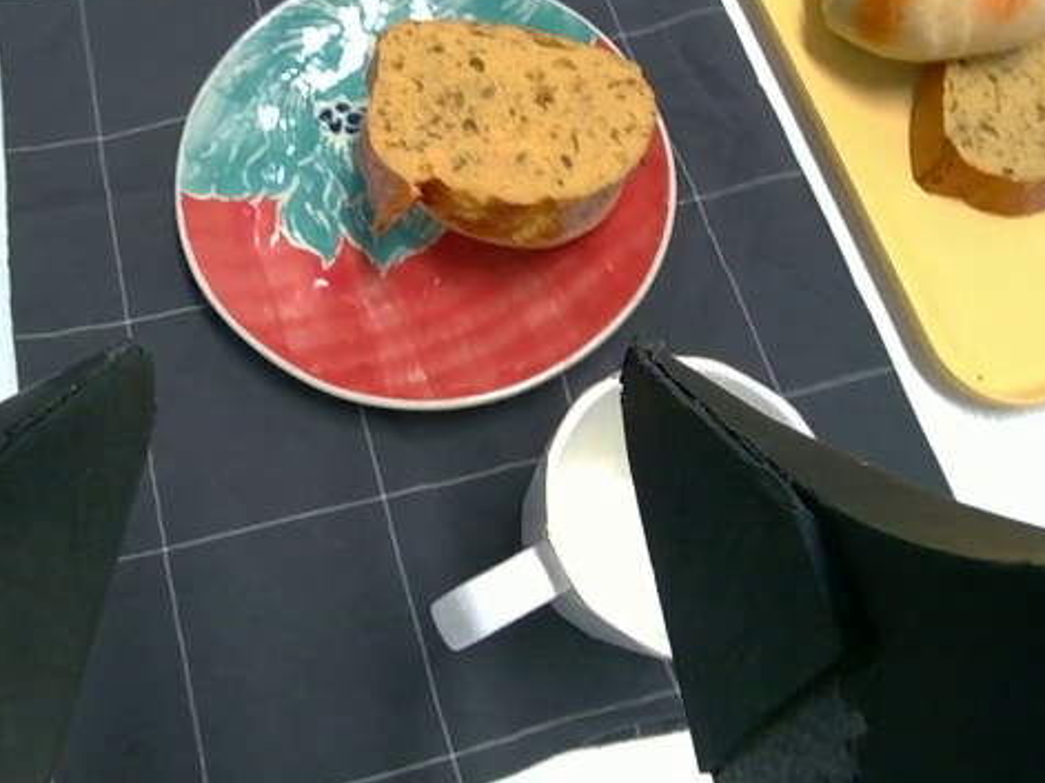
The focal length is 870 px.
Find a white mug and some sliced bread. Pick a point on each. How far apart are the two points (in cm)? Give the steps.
White mug: pixel (564, 548), depth: about 23.8 cm
Sliced bread: pixel (515, 131), depth: about 33.4 cm
Gap in the image plane: about 12.9 cm
Depth gap = 33.4 - 23.8 = 9.6 cm
Straight-line distance = sqrt(gap in the image plane^2 + depth gap^2) = sqrt(12.9^2 + 9.6^2) = 16.1 cm
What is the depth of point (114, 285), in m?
0.380
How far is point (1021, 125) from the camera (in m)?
0.392
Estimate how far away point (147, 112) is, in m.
0.415
